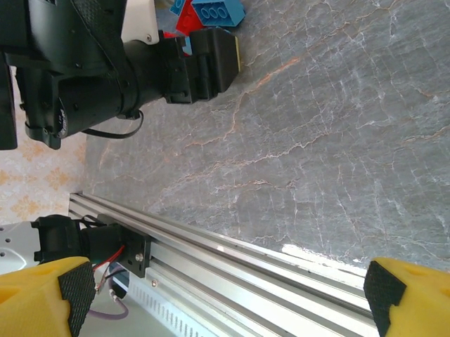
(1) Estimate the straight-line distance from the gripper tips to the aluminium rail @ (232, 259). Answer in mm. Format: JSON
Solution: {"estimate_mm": 238}
